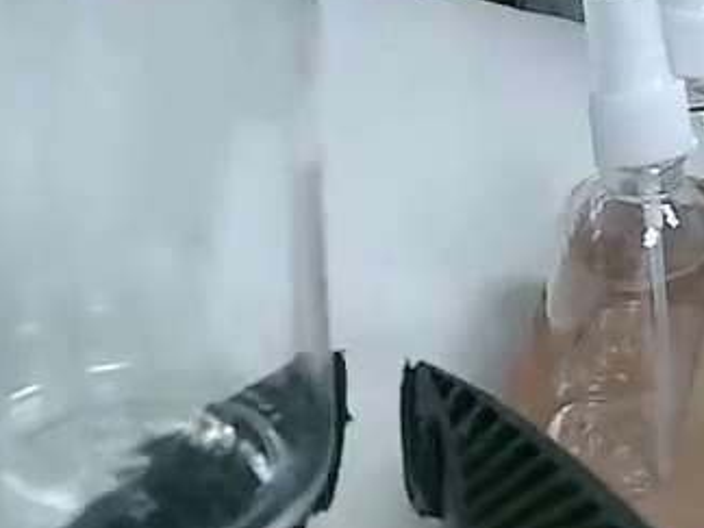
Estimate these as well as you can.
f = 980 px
- Range to the point at (387, 281) (cm)? Answer in JSON.
- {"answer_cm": 41.4}
- Depth comparison between the point at (570, 413) and the point at (348, 235): which is farther? Answer in JSON.
- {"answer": "point at (348, 235)"}
- Distance of the point at (435, 357) from the lens (cm)? Answer in JSON.
- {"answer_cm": 37.1}
- How far from the camera would you say the point at (481, 107) is (cm)? Answer in JSON.
- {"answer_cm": 53.9}
- So how far away from us is the point at (668, 179) in this picture (cm)? Answer in JSON.
- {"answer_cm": 24.3}
- Please estimate how far the point at (387, 281) lies from the point at (668, 179). Use cm. Answer in JSON.
- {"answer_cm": 18.5}
- Looking at this photo, what's the depth of the point at (611, 192) (cm)? Answer in JSON.
- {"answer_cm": 24.2}
- Now find how far the point at (570, 413) is from the point at (611, 192). Use cm. Answer in JSON.
- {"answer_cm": 7.3}
